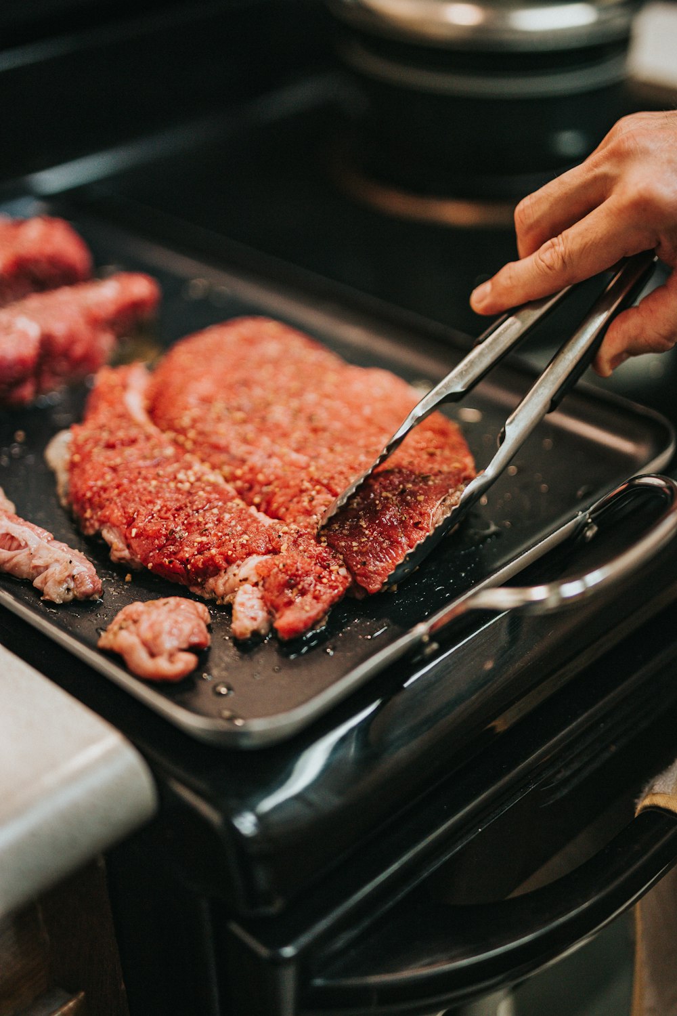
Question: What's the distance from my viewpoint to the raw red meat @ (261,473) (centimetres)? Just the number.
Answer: 78.9

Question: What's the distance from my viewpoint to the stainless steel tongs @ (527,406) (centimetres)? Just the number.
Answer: 71.3

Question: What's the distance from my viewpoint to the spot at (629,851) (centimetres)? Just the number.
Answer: 69.3

